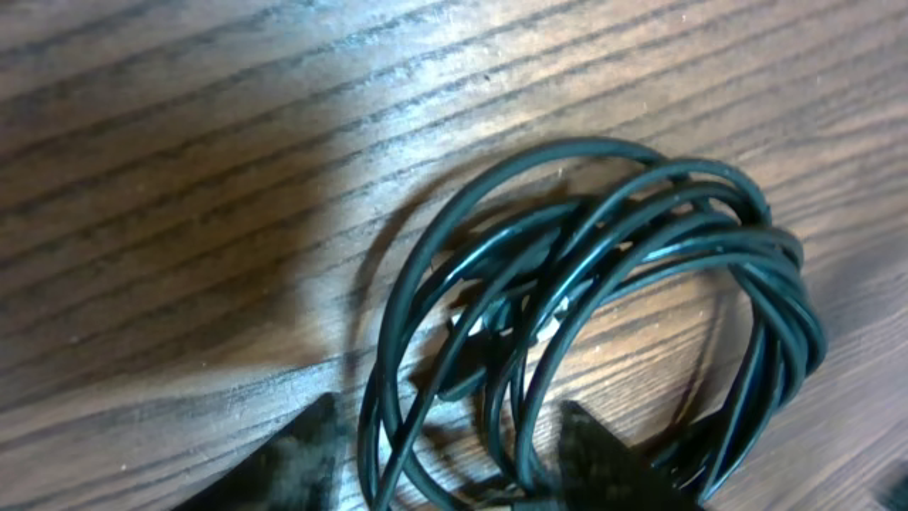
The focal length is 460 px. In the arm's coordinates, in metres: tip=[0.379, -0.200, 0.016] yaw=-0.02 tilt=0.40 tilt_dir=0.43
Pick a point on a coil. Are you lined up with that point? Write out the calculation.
Coil: pixel (773, 270)
Going straight down, the gripper lands at: (430, 385)
Offset right in the picture: about 0.098 m
Offset up in the picture: about 0.021 m
Picture right, in the arm's axes = (cos(yaw), sin(yaw)) = (cos(-0.02), sin(-0.02)) = (1.000, -0.020)
Picture up, in the arm's axes = (-sin(yaw), cos(yaw)) = (0.020, 1.000)
Move = offset right * picture right + offset up * picture up = 0.098 * (1.000, -0.020) + 0.021 * (0.020, 1.000) = (0.098, 0.019) m
New position = tip + move = (0.379, -0.200) + (0.098, 0.019) = (0.477, -0.181) m
Distance to move = sqrt(0.098^2 + 0.019^2) = 0.100 m
Lined up (within 0.02 m)? 0.100 >= 0.02, so no
